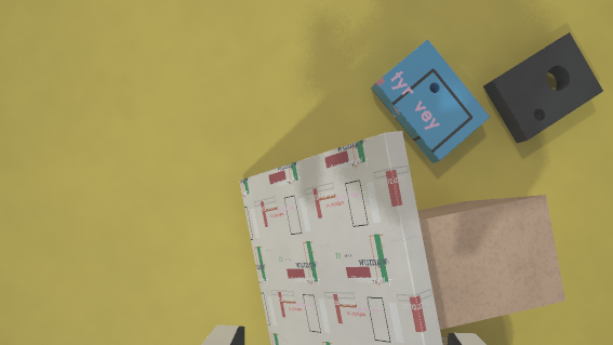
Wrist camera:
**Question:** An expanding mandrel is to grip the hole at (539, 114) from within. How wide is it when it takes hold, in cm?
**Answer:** 0.7

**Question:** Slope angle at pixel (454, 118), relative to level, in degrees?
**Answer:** 0

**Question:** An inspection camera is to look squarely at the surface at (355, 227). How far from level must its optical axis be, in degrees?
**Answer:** 30

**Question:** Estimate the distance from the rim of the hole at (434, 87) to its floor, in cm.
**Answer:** 1.1

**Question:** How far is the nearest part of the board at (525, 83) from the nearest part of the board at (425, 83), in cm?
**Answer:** 1.3

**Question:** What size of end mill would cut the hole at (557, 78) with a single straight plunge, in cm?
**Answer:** 1.6

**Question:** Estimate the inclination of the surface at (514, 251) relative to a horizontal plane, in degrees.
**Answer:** 0

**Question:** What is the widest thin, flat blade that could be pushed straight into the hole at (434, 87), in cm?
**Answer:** 0.6

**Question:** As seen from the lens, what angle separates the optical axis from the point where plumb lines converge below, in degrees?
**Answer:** 7

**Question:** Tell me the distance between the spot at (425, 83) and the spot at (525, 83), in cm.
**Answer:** 6.4

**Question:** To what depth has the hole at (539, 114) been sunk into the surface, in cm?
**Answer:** 0.4

